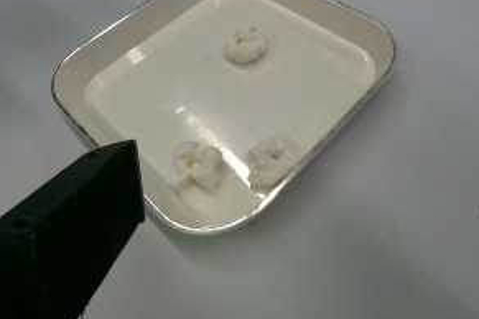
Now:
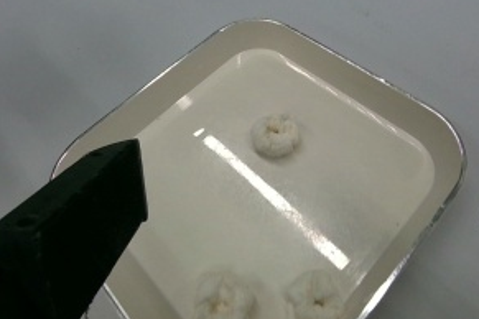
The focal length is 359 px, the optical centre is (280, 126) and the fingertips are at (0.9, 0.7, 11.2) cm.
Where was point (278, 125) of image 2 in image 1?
[247, 36]
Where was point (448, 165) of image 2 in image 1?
[383, 58]
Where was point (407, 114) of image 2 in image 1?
[353, 27]
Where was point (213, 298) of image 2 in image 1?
[189, 156]
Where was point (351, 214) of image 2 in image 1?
[305, 101]
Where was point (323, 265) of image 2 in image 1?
[280, 133]
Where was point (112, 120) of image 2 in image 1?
[100, 41]
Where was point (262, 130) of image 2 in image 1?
[233, 40]
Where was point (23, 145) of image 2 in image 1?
[20, 71]
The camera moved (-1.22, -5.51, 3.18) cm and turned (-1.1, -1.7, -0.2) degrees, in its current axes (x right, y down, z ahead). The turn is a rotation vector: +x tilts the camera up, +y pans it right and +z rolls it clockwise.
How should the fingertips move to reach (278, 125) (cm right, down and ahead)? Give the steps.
Match in image 1: (247, 36)
Lens distortion: small
Corrected for the turn = (247, 36) rotated by (1.1, 1.7, 0.2) degrees = (258, 29)
Parallax in y = 29 - 125 = -96 px
Pixels from centre = 29 - 126 = -97 px
Depth = (focal length * move down - pixels from centre * move ahead) / parallax = (359 * (-5.51) - (-97) * 3.18) / (-96) = (-1978.09 - (-308.46)) / (-96) = -1669.63 / (-96) = 17.4 cm
Right of the camera = (x - centre x) * depth / focal length = (278 - 280) * 17.4 / 359 = -0.1 cm
Down from the camera = (y - centre y) * depth / focal length = (125 - 126) * 17.4 / 359 = 0.0 cm
Offset = (right, down, depth) - fingertips = (-0.1, 0.0, 17.4) - (0.9, 0.7, 11.2) = (-1.0, -0.7, 6.2) cm
Is that point where the fingertips would close? no
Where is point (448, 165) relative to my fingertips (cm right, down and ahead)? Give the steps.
Match in image 1: (383, 58)
Lens distortion: small
Corrected for the turn = (383, 58) rotated by (1.1, 1.7, 0.2) degrees = (395, 51)
Parallax in y = 51 - 165 = -114 px
Pixels from centre = 51 - 126 = -75 px
Depth = (focal length * move down - pixels from centre * move ahead) / parallax = (359 * (-5.51) - (-75) * 3.18) / (-114) = (-1978.09 - (-238.5)) / (-114) = -1739.59 / (-114) = 15.3 cm
Right of the camera = (x - centre x) * depth / focal length = (448 - 280) * 15.3 / 359 = 7.2 cm
Down from the camera = (y - centre y) * depth / focal length = (165 - 126) * 15.3 / 359 = 1.7 cm
Offset = (right, down, depth) - fingertips = (7.2, 1.7, 15.3) - (0.9, 0.7, 11.2) = (6.3, 1.0, 4.1) cm
Is that point where the fingertips would close? no
